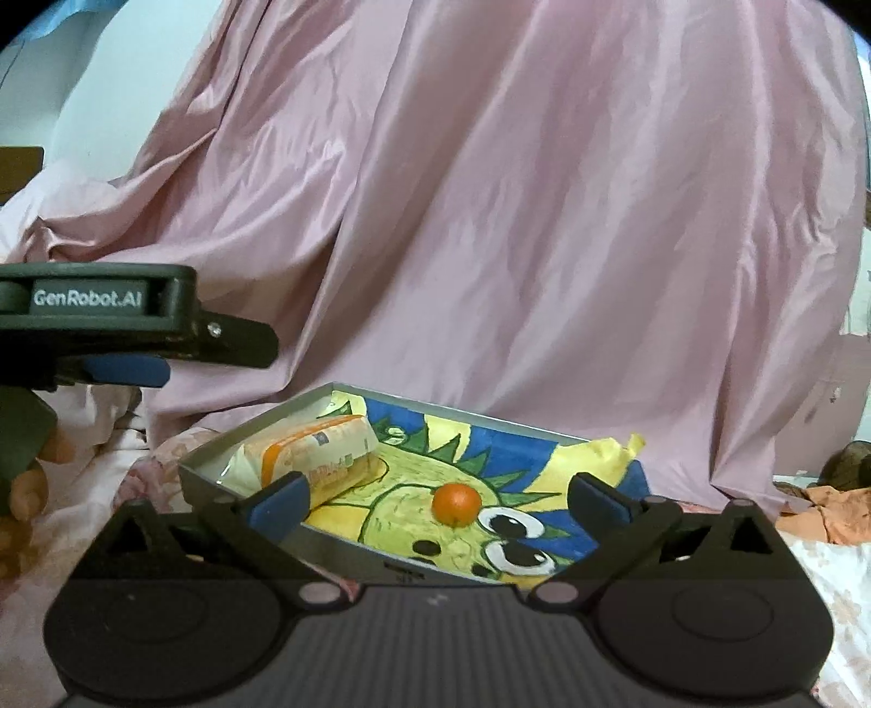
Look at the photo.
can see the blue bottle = no
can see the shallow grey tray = yes
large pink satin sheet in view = yes
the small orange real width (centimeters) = 3.9
